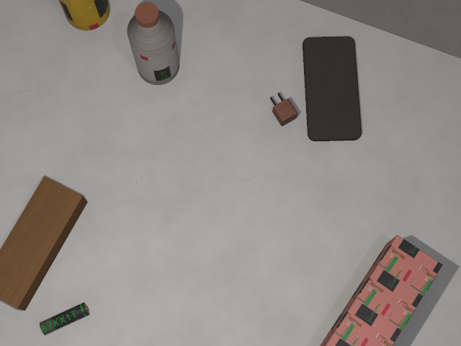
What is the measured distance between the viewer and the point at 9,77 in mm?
1114

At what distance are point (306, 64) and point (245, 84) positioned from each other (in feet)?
0.31

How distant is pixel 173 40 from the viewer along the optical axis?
1.01m

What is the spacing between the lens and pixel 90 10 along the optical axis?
1.07 meters

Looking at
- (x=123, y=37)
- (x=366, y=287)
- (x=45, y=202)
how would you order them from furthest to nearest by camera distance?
(x=123, y=37) → (x=45, y=202) → (x=366, y=287)

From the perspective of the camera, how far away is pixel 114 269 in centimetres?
104.3

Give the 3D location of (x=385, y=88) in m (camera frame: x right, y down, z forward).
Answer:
(0.229, -0.125, 1.113)

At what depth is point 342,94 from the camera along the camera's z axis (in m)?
1.10

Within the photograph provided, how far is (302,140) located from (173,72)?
0.21 m

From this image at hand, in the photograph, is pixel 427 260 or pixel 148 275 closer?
pixel 427 260

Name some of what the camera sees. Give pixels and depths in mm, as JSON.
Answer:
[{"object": "battery", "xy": [64, 318], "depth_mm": 1007}, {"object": "block", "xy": [37, 241], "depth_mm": 1013}]

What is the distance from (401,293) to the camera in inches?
37.91

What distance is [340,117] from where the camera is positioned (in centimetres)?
109.2

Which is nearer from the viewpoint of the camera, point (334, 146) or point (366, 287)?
point (366, 287)

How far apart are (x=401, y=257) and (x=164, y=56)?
0.41 m

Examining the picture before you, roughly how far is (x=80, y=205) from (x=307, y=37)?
41.9 centimetres

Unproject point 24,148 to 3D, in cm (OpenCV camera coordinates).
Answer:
(-29.7, -3.5, 108.6)

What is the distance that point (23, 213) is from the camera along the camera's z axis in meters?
1.02
